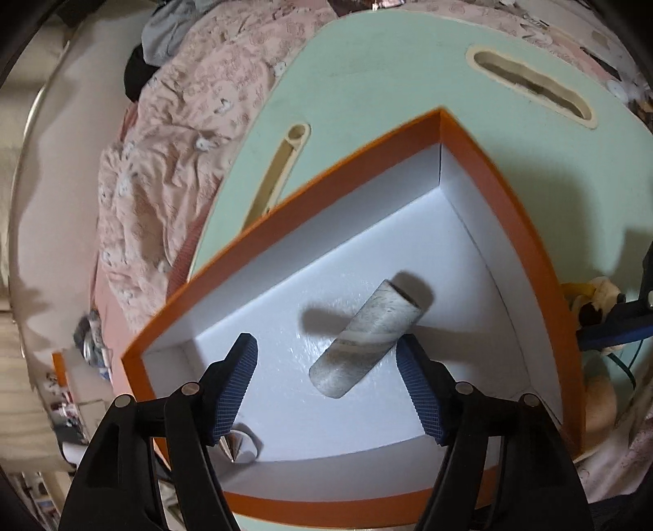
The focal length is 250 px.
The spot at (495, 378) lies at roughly 4.1 in from the camera.
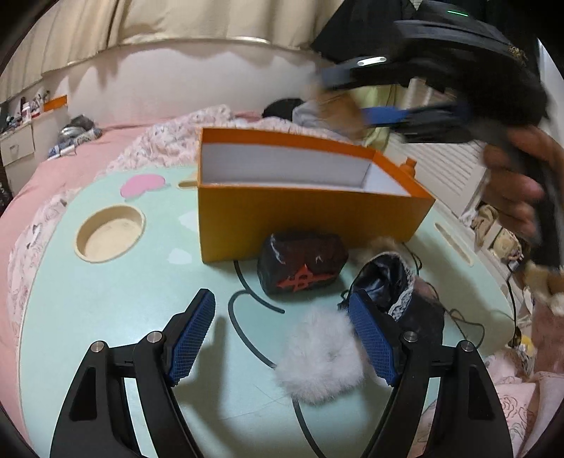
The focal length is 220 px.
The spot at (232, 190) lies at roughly 4.9 in from the camera.
